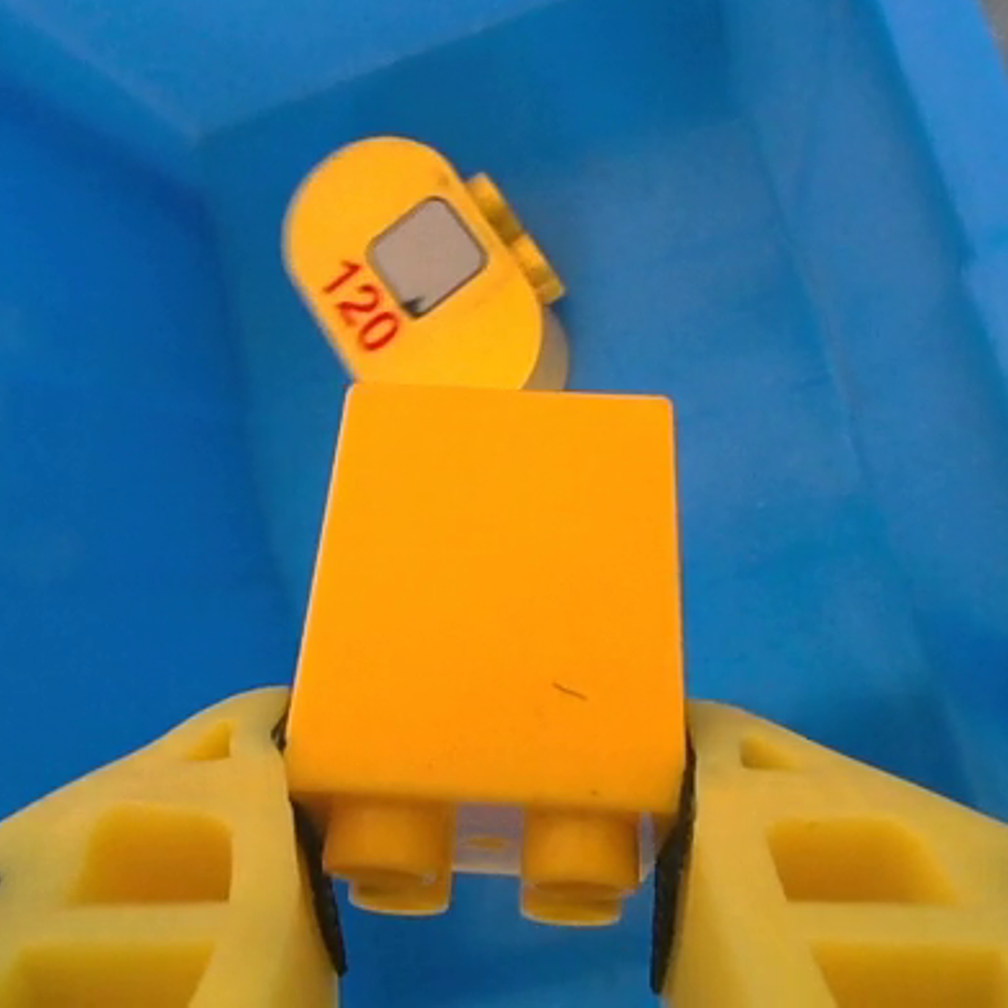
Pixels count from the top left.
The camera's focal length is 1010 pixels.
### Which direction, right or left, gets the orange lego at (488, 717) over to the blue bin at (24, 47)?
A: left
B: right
A

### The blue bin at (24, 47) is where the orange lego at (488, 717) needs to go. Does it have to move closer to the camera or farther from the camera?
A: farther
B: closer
A

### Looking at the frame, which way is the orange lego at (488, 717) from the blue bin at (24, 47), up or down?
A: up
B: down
B

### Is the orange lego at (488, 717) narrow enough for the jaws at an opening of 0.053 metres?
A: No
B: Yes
B

